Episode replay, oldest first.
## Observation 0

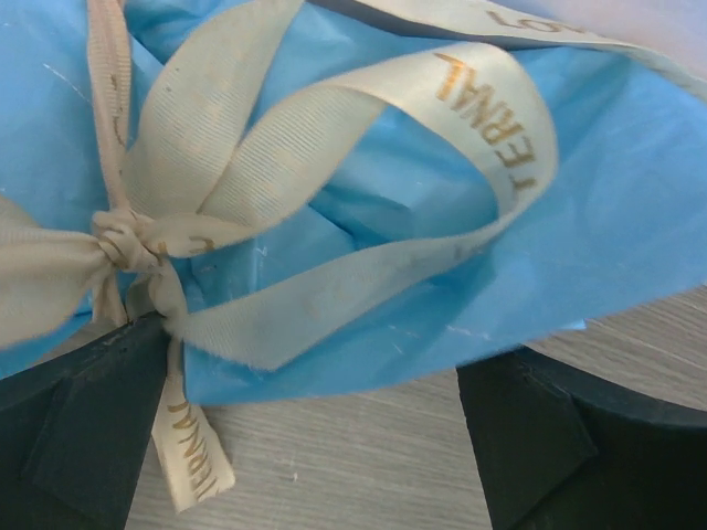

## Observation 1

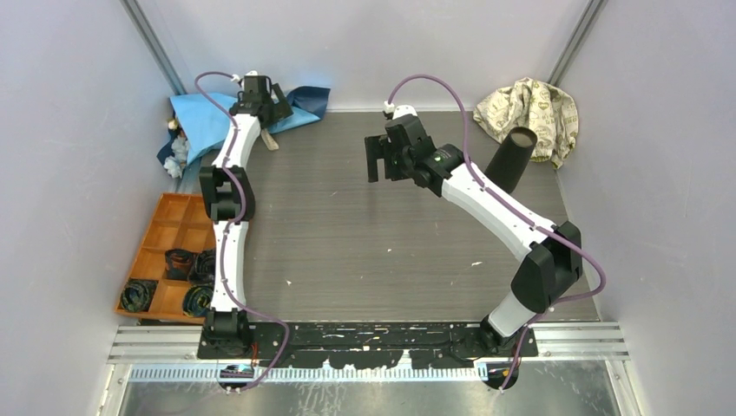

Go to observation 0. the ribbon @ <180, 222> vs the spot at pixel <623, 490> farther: The ribbon @ <180, 222>
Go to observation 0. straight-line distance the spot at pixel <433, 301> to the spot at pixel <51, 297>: 94mm
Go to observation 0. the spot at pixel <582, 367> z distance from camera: 250mm
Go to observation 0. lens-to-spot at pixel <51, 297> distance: 110mm
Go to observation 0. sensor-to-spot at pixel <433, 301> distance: 121mm
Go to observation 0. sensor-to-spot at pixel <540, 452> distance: 93mm
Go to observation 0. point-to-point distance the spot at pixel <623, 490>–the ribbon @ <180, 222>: 98mm
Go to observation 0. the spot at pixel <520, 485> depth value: 102mm
